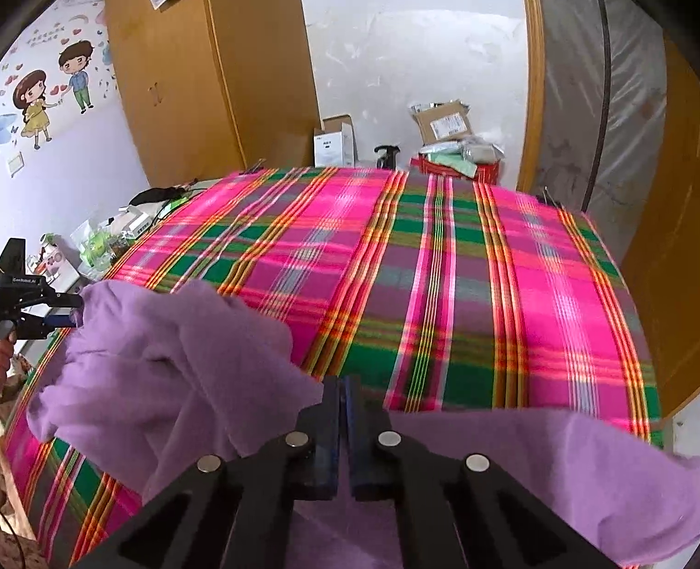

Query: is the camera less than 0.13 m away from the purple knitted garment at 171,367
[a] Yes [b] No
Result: [b]
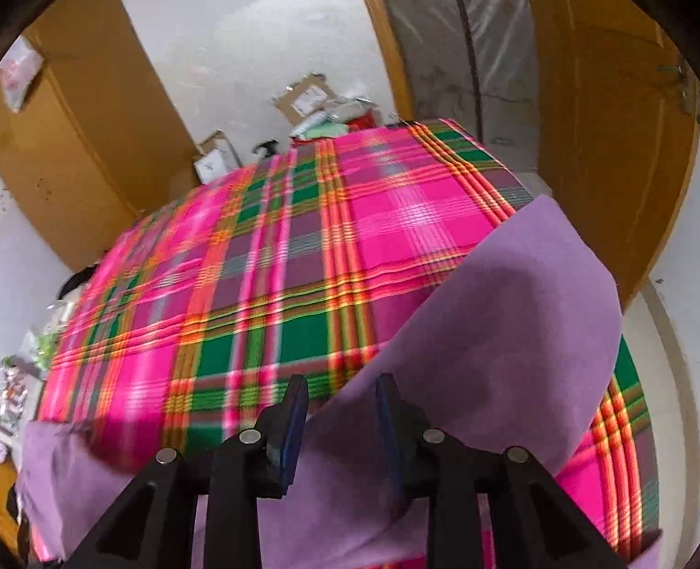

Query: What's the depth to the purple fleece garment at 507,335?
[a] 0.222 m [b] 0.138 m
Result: [b]
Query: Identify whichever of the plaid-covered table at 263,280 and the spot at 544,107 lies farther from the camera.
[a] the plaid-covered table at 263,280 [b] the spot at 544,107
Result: [b]
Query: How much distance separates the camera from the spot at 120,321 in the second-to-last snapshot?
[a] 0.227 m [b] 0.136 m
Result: [a]
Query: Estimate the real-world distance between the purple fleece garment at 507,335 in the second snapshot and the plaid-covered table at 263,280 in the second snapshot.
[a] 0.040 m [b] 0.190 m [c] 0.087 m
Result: [b]
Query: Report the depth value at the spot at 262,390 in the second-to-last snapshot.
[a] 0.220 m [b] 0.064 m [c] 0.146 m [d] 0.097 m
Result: [c]
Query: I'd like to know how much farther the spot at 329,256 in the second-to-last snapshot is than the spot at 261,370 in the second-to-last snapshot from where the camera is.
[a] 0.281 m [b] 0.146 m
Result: [b]
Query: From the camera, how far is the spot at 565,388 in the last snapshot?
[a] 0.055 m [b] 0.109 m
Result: [b]
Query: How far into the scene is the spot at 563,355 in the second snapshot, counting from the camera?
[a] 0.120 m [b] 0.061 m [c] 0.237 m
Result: [a]
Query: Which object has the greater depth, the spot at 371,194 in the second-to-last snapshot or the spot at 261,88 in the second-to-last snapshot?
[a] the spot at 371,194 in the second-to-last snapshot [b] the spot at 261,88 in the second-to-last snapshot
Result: [b]
